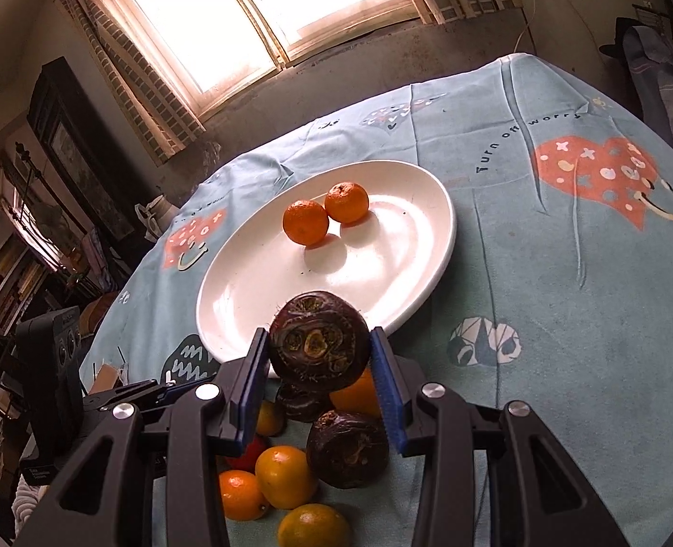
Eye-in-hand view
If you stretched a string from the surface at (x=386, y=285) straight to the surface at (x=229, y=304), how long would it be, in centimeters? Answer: Approx. 16.6 cm
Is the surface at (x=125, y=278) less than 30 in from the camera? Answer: No
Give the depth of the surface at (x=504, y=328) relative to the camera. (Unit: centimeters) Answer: Approx. 15.5 cm
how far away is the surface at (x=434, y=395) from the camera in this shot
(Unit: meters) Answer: Approx. 0.076 m
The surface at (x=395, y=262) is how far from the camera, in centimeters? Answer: Approx. 23.6 cm
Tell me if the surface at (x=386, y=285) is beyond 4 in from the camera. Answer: Yes
